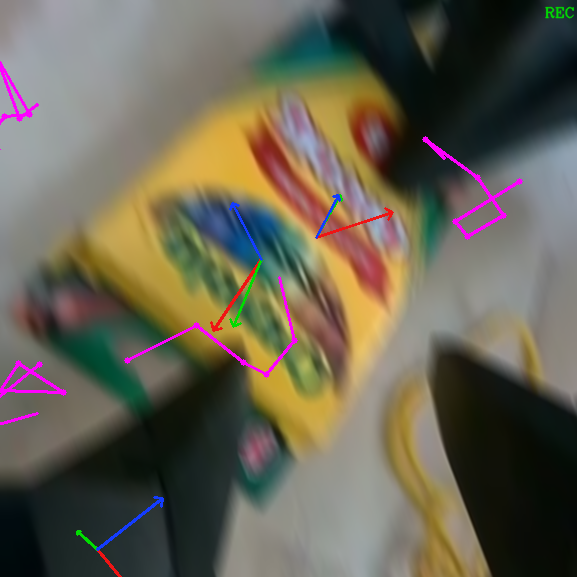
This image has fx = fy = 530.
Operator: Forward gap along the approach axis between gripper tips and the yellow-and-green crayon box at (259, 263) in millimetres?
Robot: 19 mm.
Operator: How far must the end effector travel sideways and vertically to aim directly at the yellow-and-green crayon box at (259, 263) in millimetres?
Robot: Left: 21 mm and up: 18 mm.
